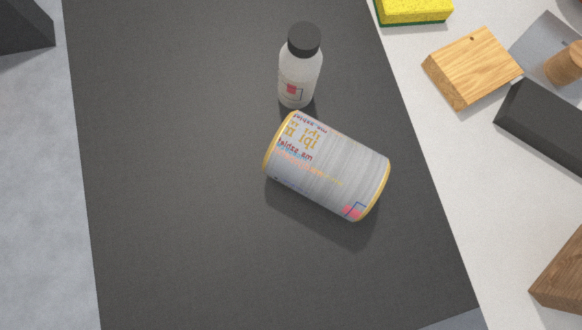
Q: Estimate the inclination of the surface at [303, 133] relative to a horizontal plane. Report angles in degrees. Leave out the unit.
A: 9
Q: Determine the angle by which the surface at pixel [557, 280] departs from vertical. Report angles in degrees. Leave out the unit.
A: 0
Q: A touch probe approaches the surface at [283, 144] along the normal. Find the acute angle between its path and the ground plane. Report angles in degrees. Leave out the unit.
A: 71
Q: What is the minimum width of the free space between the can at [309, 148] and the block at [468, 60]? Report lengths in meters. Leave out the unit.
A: 0.14
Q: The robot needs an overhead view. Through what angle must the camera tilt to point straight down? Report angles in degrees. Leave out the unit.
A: 15
